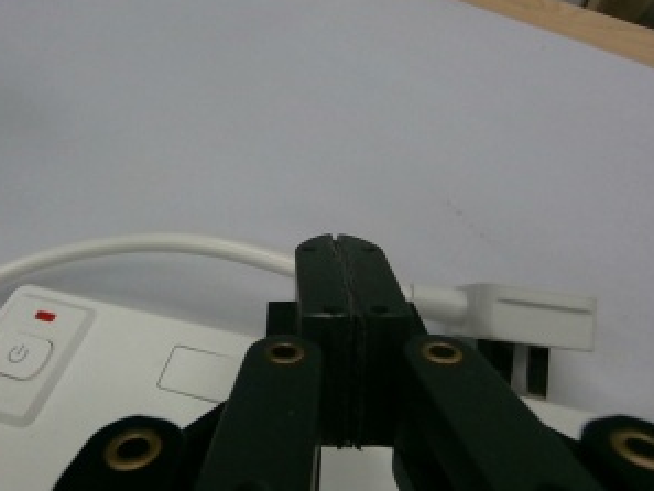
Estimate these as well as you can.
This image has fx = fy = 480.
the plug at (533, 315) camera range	0.140 m
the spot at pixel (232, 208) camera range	0.210 m
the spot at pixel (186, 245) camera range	0.159 m
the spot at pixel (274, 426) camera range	0.056 m
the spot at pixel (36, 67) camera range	0.284 m
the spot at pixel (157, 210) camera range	0.208 m
